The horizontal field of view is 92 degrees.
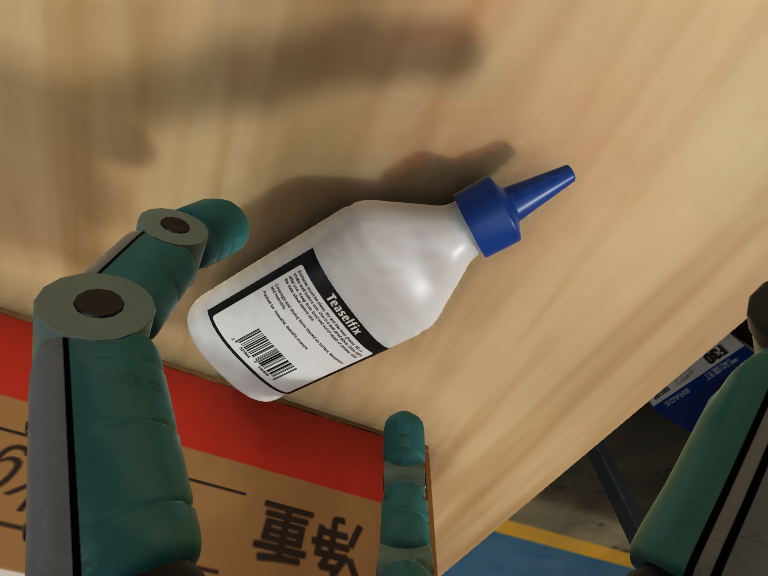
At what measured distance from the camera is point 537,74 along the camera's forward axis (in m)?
0.14

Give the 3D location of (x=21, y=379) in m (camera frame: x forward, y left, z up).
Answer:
(0.186, 0.181, -0.046)

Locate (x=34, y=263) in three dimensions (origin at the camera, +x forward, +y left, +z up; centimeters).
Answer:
(19.6, 18.3, 1.3)

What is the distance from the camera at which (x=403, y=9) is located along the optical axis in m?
0.13

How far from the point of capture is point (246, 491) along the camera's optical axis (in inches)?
7.48

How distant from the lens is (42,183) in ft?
0.57

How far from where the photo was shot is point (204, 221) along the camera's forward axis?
0.10 meters

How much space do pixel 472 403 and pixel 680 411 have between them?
50.18 inches

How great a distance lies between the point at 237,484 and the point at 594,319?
0.676 feet

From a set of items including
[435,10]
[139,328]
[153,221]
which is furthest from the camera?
[435,10]

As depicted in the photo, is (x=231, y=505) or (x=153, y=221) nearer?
(x=153, y=221)

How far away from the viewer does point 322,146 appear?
159mm

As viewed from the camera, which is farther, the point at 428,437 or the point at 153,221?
the point at 428,437

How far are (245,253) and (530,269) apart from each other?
0.470 ft

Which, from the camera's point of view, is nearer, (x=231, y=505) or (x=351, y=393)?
(x=231, y=505)

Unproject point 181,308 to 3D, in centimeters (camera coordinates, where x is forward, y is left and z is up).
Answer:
(20.8, 11.3, -1.1)

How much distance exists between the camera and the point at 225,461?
19.7cm

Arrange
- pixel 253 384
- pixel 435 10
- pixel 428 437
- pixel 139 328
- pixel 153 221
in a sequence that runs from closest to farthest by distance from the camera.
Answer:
pixel 139 328 < pixel 153 221 < pixel 435 10 < pixel 253 384 < pixel 428 437

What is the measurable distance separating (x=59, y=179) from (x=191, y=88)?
3.18 inches

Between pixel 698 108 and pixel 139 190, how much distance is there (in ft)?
0.78

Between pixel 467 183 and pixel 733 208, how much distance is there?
0.392 feet

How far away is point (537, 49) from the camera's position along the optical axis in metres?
0.14

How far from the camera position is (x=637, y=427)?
1.35 meters
